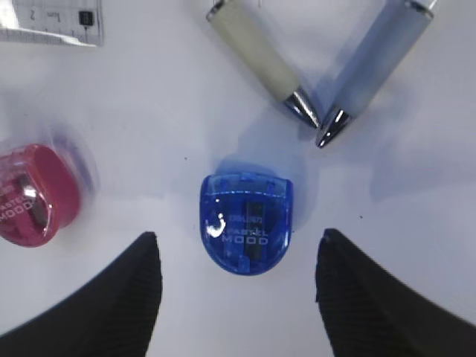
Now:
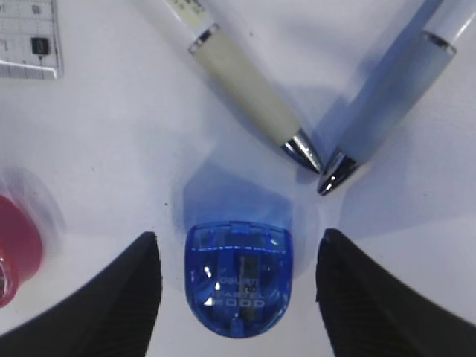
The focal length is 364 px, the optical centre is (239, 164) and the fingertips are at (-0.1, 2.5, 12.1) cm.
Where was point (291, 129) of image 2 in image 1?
[291, 84]
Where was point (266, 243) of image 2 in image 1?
[270, 189]
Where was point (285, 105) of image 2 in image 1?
[286, 64]
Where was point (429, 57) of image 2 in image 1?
[410, 21]
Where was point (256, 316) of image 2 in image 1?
[261, 255]
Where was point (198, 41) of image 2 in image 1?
[214, 8]
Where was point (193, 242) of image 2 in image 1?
[207, 187]
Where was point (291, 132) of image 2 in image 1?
[292, 87]
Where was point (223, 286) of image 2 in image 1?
[232, 224]
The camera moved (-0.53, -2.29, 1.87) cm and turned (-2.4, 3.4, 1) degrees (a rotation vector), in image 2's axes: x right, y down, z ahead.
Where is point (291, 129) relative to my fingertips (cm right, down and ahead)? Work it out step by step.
Same point in image 1: (291, 84)
Lens distortion: small
Corrected for the turn = (291, 84) rotated by (2.4, -3.4, -1) degrees = (268, 68)
Parallax in y = 68 − 129 = -61 px
Pixels from centre = 68 − 164 = -96 px
Depth = (focal length × move down − pixels from centre × move ahead) / parallax = (364 × (-2.29) − (-96) × 1.87) / (-61) = (-833.56 − (-179.52)) / (-61) = -654.04 / (-61) = 10.7 cm
Right of the camera = (x − centre x) × depth / focal length = (291 − 239) × 10.7 / 364 = 1.5 cm
Down from the camera = (y − centre y) × depth / focal length = (129 − 164) × 10.7 / 364 = -1.0 cm
Offset = (right, down, depth) − fingertips = (1.5, -1.0, 10.7) − (-0.1, 2.5, 12.1) = (1.6, -3.5, -1.4) cm
Would closing now pinch that exact spot? no
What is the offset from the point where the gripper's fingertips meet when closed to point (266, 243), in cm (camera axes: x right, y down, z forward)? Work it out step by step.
Same point in image 1: (270, 189)
Lens distortion: small
Corrected for the turn = (270, 189) rotated by (2.4, -3.4, -1) degrees = (249, 173)
Parallax in y = 173 − 243 = -70 px
Pixels from centre = 173 − 164 = 9 px
Depth = (focal length × move down − pixels from centre × move ahead) / parallax = (364 × (-2.29) − 9 × 1.87) / (-70) = (-833.56 − 16.83) / (-70) = -850.39 / (-70) = 12.1 cm
Right of the camera = (x − centre x) × depth / focal length = (266 − 239) × 12.1 / 364 = 0.9 cm
Down from the camera = (y − centre y) × depth / focal length = (243 − 164) × 12.1 / 364 = 2.6 cm
Offset = (right, down, depth) − fingertips = (0.9, 2.6, 12.1) − (-0.1, 2.5, 12.1) = (1.0, 0.1, 0.0) cm
Would closing now pinch that exact spot? yes
